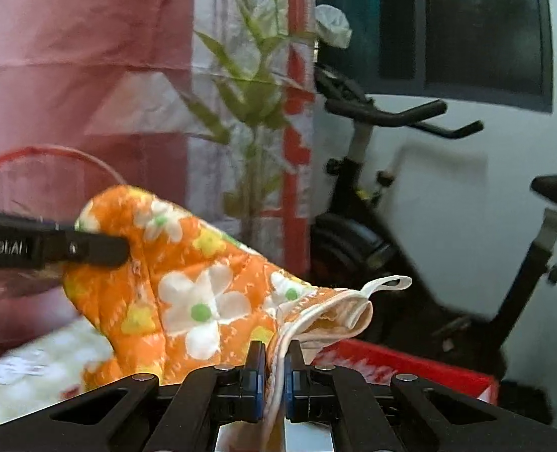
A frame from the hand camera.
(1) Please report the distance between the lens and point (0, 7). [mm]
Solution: 397
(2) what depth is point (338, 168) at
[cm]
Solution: 110.7
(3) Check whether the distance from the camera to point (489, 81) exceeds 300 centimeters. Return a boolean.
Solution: false
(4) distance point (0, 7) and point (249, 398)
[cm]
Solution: 66.9
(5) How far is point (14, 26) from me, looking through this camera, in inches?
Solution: 16.9
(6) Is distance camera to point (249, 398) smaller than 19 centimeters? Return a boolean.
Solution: true
